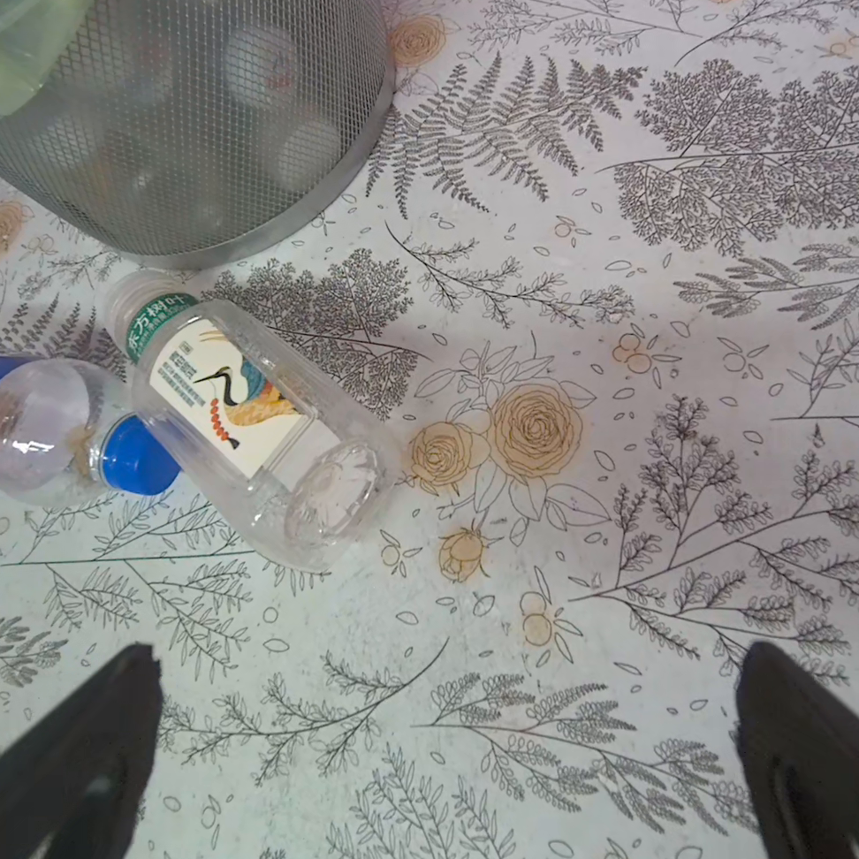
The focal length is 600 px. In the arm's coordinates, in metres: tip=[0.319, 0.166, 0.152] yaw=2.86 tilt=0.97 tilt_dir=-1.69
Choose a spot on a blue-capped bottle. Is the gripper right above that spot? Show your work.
Blue-capped bottle: at (31, 424)
Spot straight below the gripper: (530, 676)
Offset right in the picture ≈ -0.199 m
Offset up in the picture ≈ 0.091 m
Picture right, in the arm's axes = (cos(yaw), sin(yaw)) = (cos(2.86), sin(2.86)) = (-0.961, 0.278)
Picture up, in the arm's axes = (-sin(yaw), cos(yaw)) = (-0.278, -0.961)
Move = offset right × picture right + offset up × picture up = -0.199 × (-0.961, 0.278) + 0.091 × (-0.278, -0.961) = (0.166, -0.143) m
Goal = tip + move = (0.319, 0.166) + (0.166, -0.143) = (0.485, 0.023) m
Distance to move = √(0.166² + (-0.143)²) = 0.219 m
Lined up (within 0.02 m)? 0.219 ≥ 0.02, so no
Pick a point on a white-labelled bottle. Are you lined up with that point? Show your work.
White-labelled bottle: at (278, 446)
Spot straight below the gripper: (530, 676)
Offset right in the picture ≈ -0.072 m
Offset up in the picture ≈ 0.065 m
Picture right, in the arm's axes = (cos(yaw), sin(yaw)) = (cos(2.86), sin(2.86)) = (-0.961, 0.278)
Picture up, in the arm's axes = (-sin(yaw), cos(yaw)) = (-0.278, -0.961)
Move = offset right × picture right + offset up × picture up = -0.072 × (-0.961, 0.278) + 0.065 × (-0.278, -0.961) = (0.051, -0.082) m
Goal = tip + move = (0.319, 0.166) + (0.051, -0.082) = (0.370, 0.084) m
Distance to move = √(0.051² + (-0.082)²) = 0.097 m
Lined up (within 0.02 m)? 0.097 ≥ 0.02, so no
